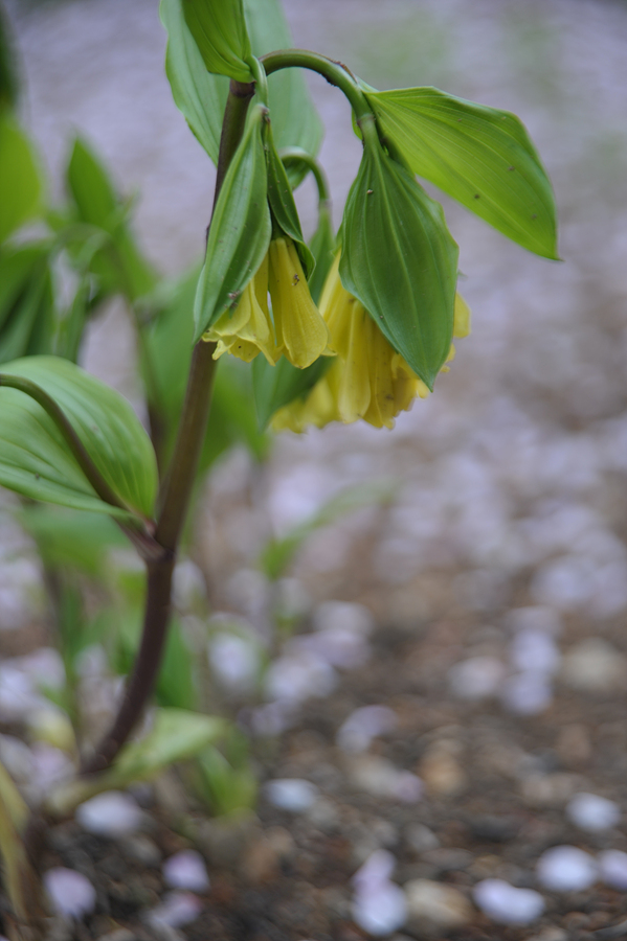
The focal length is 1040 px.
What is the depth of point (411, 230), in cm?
18.8
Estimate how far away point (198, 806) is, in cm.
31.8
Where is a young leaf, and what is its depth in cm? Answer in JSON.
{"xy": [400, 260], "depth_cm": 18.8}
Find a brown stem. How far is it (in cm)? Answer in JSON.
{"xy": [172, 489], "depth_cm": 22.1}
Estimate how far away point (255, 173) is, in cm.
17.9
